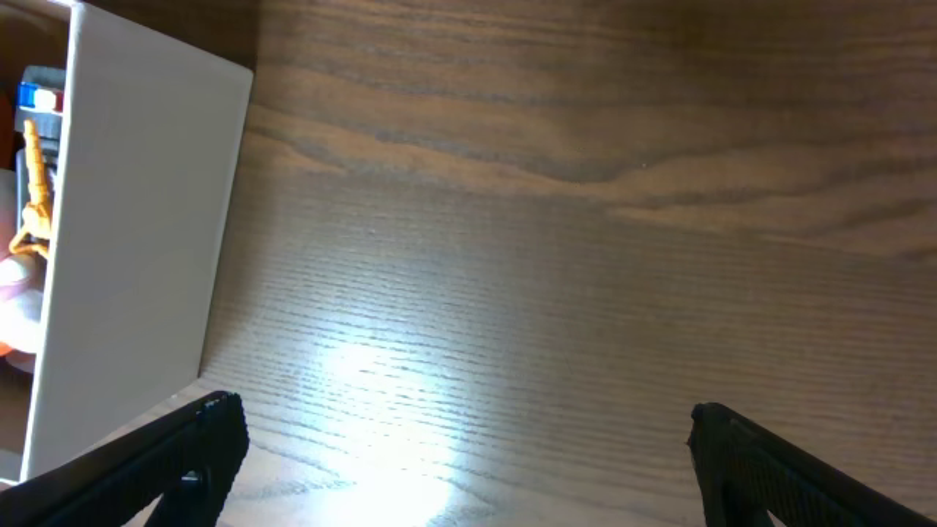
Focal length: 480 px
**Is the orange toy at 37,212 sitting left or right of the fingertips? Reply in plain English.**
Looks like left.

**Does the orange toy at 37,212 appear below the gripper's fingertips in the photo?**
No.

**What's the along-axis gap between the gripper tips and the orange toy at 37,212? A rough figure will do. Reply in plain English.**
Looks like 0.12 m.

